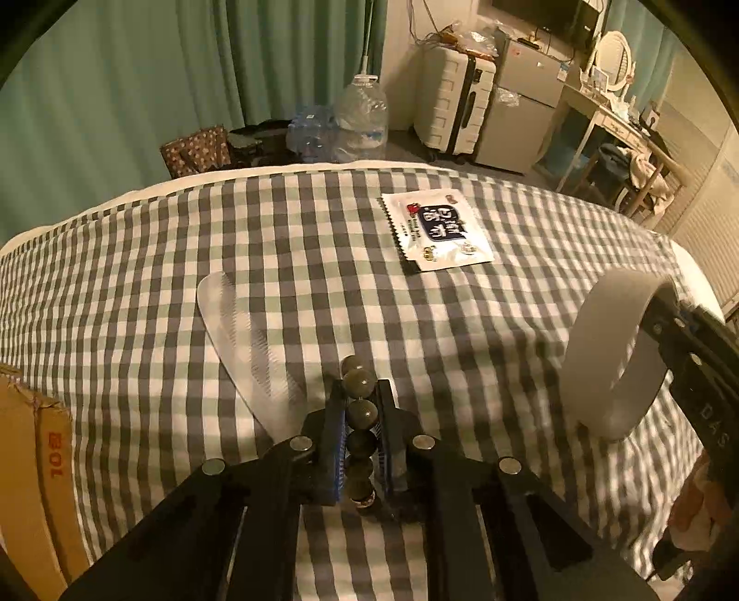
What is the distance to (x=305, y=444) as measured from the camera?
0.253ft

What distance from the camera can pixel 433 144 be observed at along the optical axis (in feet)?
3.856

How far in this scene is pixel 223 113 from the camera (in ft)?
3.815

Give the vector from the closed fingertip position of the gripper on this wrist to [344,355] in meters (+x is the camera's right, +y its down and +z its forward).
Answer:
(-0.007, -0.014, 0.010)

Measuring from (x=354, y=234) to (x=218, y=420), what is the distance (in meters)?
0.131

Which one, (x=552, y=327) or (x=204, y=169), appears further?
(x=204, y=169)

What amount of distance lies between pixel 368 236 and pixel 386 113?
1.147 meters

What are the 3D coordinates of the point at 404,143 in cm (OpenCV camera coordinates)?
(24.7, -91.4, 131.4)

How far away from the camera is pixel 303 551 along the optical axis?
0.318ft

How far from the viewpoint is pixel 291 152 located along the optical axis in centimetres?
111.7

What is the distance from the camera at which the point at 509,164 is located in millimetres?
1225

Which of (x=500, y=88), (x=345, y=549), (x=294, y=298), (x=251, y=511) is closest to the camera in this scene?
(x=251, y=511)

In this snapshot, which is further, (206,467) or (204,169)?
(204,169)

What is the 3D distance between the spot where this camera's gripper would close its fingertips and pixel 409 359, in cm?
3.1

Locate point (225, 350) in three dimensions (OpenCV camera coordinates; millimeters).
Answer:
(-70, 19, 137)

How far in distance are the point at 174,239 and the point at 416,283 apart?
16.5 cm

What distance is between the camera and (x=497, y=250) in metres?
0.179

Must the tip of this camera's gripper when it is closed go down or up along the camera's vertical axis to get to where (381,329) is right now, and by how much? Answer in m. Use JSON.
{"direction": "up", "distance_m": 0.027}

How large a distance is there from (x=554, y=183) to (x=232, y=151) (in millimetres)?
1824

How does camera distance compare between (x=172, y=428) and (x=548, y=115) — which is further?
(x=548, y=115)

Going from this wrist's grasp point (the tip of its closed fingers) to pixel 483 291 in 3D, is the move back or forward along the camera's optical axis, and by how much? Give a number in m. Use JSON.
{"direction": "forward", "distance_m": 0.032}

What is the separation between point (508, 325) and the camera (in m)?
0.155

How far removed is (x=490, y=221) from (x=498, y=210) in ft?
0.057

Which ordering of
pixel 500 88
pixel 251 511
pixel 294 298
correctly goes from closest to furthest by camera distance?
pixel 251 511 < pixel 294 298 < pixel 500 88

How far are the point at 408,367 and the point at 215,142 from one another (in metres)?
1.377

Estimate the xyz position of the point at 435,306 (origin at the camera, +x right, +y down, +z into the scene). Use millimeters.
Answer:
(43, -4, 156)

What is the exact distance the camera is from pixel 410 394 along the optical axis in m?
0.134
